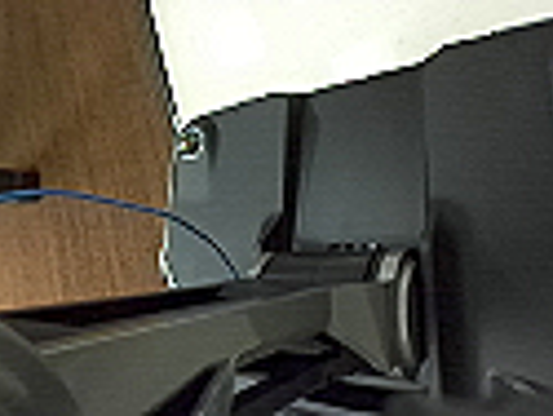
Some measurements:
Prompt: What's the range from the camera to the wooden panel located at (50, 143)?
Response: 1.365 m

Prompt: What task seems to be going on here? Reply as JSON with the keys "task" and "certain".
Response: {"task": "unclear; the gripper is close to a dark grey item with a pale area above it", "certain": false}

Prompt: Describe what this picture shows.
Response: A close-up, blurry view shows dark gripper parts along the bottom, a blue wire, a brown wood-grain surface on the left, dark grey panel-like material and a pale cream area at the top.

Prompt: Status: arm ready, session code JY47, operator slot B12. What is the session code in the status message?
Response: JY47

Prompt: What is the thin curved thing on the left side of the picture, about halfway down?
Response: It is a blue wire or cable.

